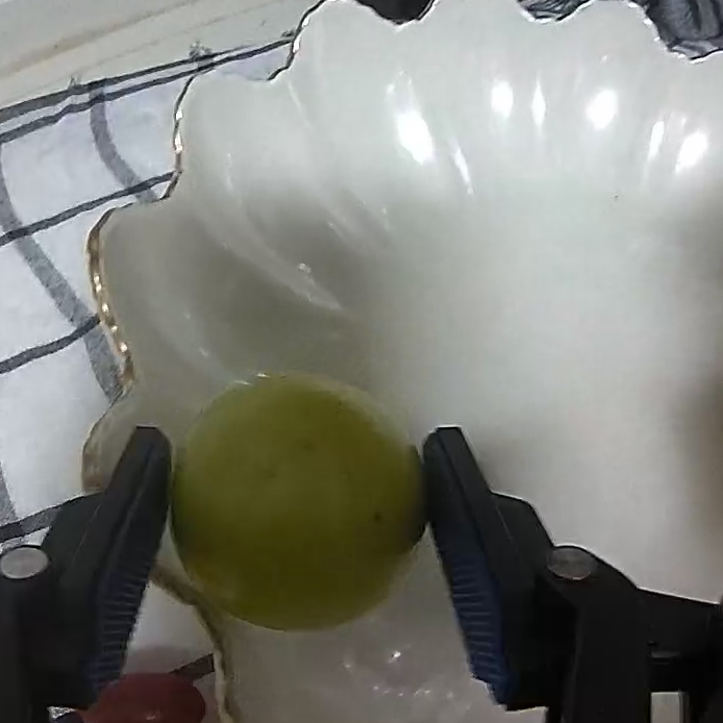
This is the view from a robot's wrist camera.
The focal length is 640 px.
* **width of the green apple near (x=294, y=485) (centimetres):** 4.1
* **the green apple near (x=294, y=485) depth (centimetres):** 9.1
